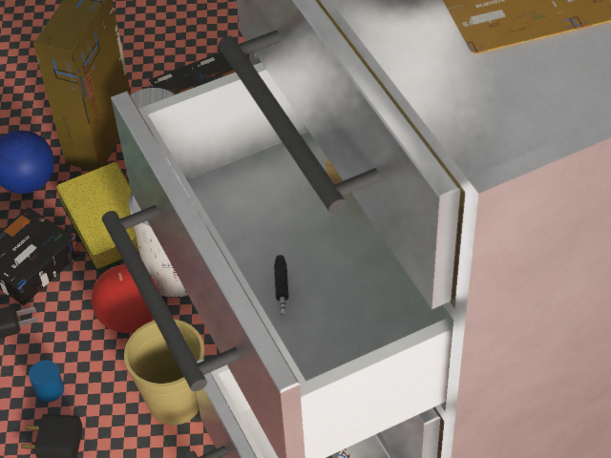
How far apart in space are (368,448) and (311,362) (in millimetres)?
173

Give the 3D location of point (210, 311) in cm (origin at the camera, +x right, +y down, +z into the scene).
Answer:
(-6.0, 5.2, 83.3)

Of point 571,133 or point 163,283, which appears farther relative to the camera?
point 163,283

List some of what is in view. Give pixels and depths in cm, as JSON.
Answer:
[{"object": "cup", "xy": [162, 368], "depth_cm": 124.2}, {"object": "ball", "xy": [25, 161], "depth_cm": 136.3}]

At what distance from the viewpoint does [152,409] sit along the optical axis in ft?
3.984

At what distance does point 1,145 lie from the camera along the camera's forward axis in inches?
53.95

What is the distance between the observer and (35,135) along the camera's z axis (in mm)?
1384

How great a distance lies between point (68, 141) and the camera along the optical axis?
1.401 metres

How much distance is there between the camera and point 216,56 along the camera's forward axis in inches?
59.64

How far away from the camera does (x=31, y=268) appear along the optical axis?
4.307 feet

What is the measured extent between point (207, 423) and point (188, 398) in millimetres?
29

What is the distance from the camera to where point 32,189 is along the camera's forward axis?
54.54 inches

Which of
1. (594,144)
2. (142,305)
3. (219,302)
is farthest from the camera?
(142,305)

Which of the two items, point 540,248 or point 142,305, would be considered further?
point 142,305

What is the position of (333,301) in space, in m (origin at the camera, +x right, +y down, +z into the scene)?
(0.019, 0.048, 0.880)

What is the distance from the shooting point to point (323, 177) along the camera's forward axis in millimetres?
729

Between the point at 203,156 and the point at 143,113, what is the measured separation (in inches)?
2.81

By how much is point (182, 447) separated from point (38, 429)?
0.132 meters
